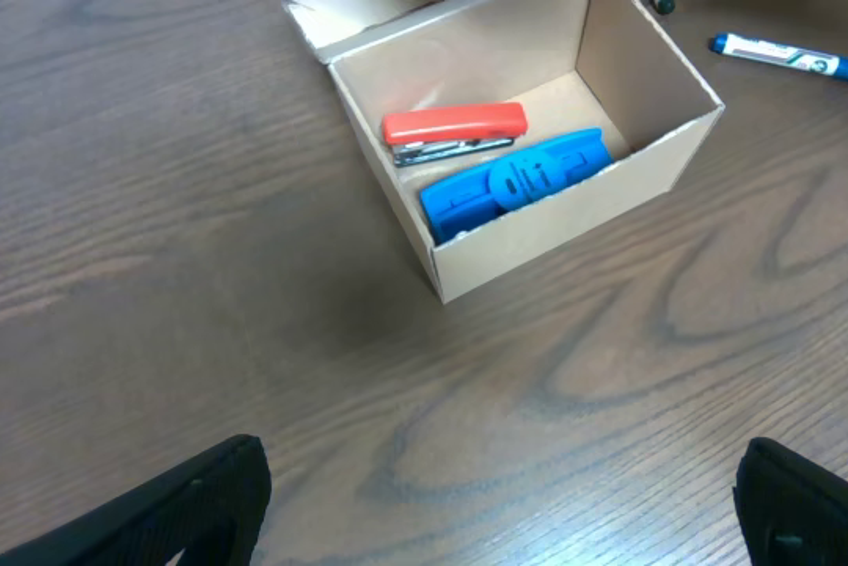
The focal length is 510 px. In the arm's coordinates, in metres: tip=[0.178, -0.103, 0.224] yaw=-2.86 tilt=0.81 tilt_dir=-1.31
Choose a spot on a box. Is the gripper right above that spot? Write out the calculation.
Box: pixel (580, 57)
Where the gripper would land: (483, 471)
Offset right in the picture ≈ 0.070 m
Offset up in the picture ≈ 0.309 m
Picture right, in the arm's axes = (cos(yaw), sin(yaw)) = (cos(-2.86), sin(-2.86)) = (-0.961, -0.278)
Picture up, in the arm's axes = (-sin(yaw), cos(yaw)) = (0.278, -0.961)
Move = offset right * picture right + offset up * picture up = 0.070 * (-0.961, -0.278) + 0.309 * (0.278, -0.961) = (0.019, -0.316) m
Target = tip + move = (0.178, -0.103) + (0.019, -0.316) = (0.197, -0.419) m
Distance to move = sqrt(0.019^2 + (-0.316)^2) = 0.317 m
Lined up (within 0.02 m)? 0.317 >= 0.02, so no
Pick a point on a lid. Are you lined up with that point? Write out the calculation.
Lid: pixel (335, 22)
Where the gripper would land: (483, 471)
Offset right in the picture ≈ -0.127 m
Offset up in the picture ≈ 0.335 m
Picture right, in the arm's axes = (cos(yaw), sin(yaw)) = (cos(-2.86), sin(-2.86)) = (-0.961, -0.278)
Picture up, in the arm's axes = (-sin(yaw), cos(yaw)) = (0.278, -0.961)
Move = offset right * picture right + offset up * picture up = -0.127 * (-0.961, -0.278) + 0.335 * (0.278, -0.961) = (0.215, -0.287) m
Target = tip + move = (0.178, -0.103) + (0.215, -0.287) = (0.393, -0.390) m
Distance to move = sqrt(0.215^2 + (-0.287)^2) = 0.359 m
Lined up (within 0.02 m)? 0.359 >= 0.02, so no
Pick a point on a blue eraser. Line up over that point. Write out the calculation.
Blue eraser: pixel (506, 183)
Where the gripper would land: (483, 471)
Offset right in the picture ≈ 0.011 m
Offset up in the picture ≈ 0.187 m
Picture right, in the arm's axes = (cos(yaw), sin(yaw)) = (cos(-2.86), sin(-2.86)) = (-0.961, -0.278)
Picture up, in the arm's axes = (-sin(yaw), cos(yaw)) = (0.278, -0.961)
Move = offset right * picture right + offset up * picture up = 0.011 * (-0.961, -0.278) + 0.187 * (0.278, -0.961) = (0.041, -0.183) m
Target = tip + move = (0.178, -0.103) + (0.041, -0.183) = (0.219, -0.286) m
Distance to move = sqrt(0.041^2 + (-0.183)^2) = 0.188 m
Lined up before the move (within 0.02 m)? 0.188 >= 0.02, so no
